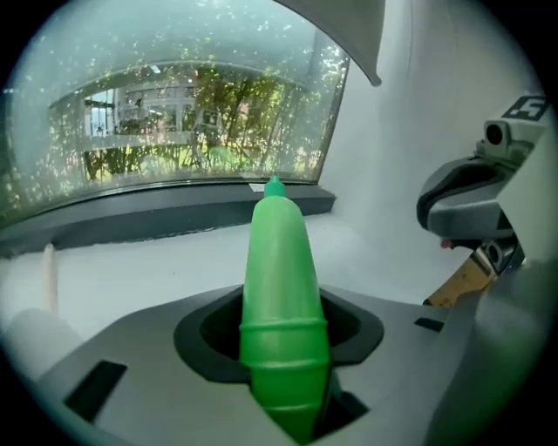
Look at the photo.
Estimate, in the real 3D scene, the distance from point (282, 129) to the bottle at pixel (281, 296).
31.1 cm.

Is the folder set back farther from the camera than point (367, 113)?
Not visible.

